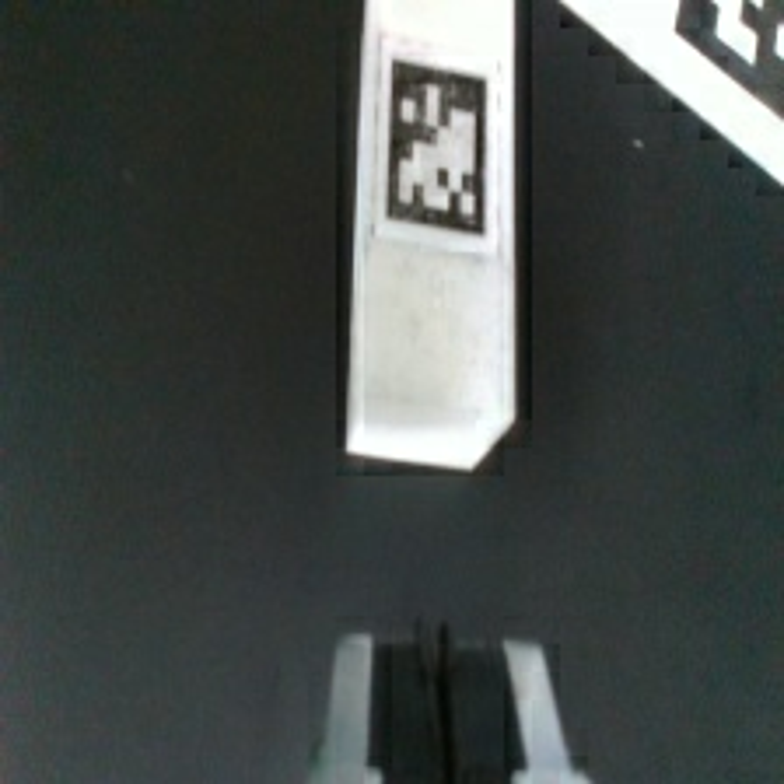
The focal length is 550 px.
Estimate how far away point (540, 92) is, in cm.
15.0
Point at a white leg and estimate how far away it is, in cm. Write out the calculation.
Position in the image: (439, 281)
Edge pixels: (356, 230), (514, 235)
Apparent size = sqrt((514 - 356)**2 + (235 - 230)**2) = 158 px
Actual size ~ 3.1 cm
Distance = focal length * actual size / apparent size = 550 * 3.1 / 158 = 10.8 cm
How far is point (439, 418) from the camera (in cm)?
10.4
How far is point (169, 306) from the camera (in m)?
0.128
